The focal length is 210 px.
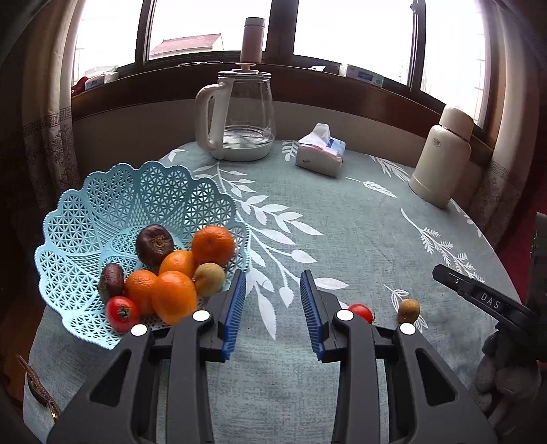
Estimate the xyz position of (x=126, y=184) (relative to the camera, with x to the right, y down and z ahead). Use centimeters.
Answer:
(-18.1, -4.9, 21.4)

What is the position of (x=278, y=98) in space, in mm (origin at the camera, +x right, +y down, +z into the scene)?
(21, -371, 543)

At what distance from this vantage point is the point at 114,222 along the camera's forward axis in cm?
20.3

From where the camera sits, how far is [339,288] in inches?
8.20

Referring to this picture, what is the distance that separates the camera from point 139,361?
49 millimetres

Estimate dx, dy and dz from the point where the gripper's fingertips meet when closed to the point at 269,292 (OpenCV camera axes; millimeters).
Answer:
(-2, 31, 66)

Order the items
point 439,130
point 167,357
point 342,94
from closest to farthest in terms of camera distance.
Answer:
1. point 167,357
2. point 439,130
3. point 342,94

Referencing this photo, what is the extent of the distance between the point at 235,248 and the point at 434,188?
47.2 cm

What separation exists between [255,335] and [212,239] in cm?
9.0

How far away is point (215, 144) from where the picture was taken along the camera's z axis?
387 mm

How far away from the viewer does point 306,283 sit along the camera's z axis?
0.355ft

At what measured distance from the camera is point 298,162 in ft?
1.385

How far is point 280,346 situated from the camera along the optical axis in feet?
0.510

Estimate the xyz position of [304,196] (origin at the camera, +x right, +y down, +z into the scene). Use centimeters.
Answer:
(5.2, -4.4, 32.8)

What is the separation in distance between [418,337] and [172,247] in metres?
0.214

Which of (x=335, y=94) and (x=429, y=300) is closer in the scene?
(x=429, y=300)

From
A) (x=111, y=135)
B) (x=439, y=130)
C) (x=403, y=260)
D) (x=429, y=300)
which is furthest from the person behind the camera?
(x=111, y=135)

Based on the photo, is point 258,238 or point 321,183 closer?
point 258,238

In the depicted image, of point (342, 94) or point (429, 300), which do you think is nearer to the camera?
point (429, 300)

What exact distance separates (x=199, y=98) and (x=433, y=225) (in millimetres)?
491

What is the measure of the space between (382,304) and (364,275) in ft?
0.140

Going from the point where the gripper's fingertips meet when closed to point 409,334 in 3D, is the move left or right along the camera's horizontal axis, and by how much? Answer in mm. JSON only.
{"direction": "right", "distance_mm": 53}

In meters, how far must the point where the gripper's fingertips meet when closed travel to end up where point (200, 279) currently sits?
0.062

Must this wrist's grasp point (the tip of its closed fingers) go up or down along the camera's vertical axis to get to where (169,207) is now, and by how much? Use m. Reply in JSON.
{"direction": "up", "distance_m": 0.055}

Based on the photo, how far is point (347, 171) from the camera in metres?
0.448

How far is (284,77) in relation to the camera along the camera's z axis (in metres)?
0.503

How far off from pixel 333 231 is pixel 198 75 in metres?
0.577
